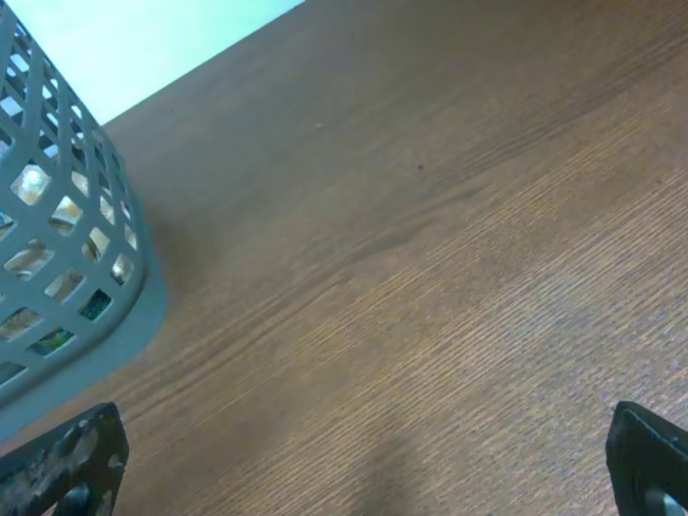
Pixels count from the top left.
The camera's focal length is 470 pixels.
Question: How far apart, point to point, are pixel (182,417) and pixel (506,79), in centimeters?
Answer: Around 31.6 cm.

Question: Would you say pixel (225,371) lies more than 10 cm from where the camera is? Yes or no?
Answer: Yes.

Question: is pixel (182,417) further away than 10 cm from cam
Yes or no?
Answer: Yes.

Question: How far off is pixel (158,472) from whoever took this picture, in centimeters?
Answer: Around 24.9 cm.

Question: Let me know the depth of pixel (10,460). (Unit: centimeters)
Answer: Around 7.0 cm.

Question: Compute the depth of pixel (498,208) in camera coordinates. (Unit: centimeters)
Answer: Around 27.0 cm.

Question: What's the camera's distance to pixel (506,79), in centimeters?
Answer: Around 34.0 cm.

